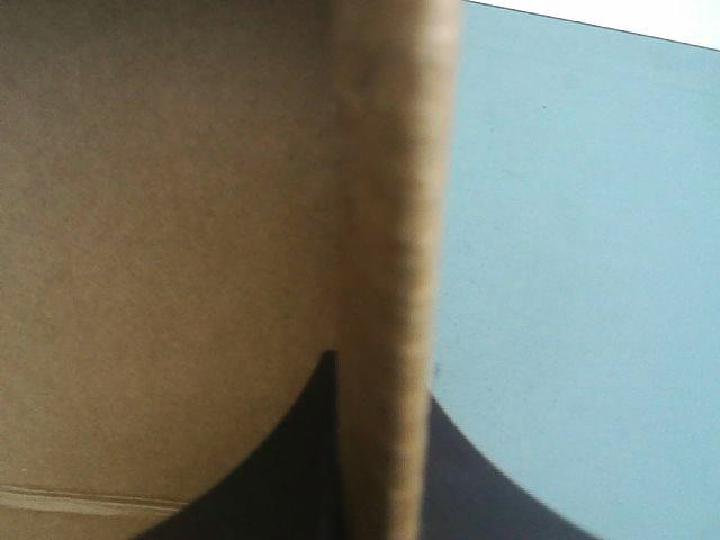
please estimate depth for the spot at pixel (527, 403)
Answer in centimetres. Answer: 40.3 centimetres
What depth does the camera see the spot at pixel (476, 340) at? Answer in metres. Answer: 0.421 metres
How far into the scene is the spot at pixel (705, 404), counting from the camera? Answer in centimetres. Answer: 40.3 centimetres
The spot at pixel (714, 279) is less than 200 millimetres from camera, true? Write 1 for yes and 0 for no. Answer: 0
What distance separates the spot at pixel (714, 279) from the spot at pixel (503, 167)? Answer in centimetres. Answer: 18.5 centimetres
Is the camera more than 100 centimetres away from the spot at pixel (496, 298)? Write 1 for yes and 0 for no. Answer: 0
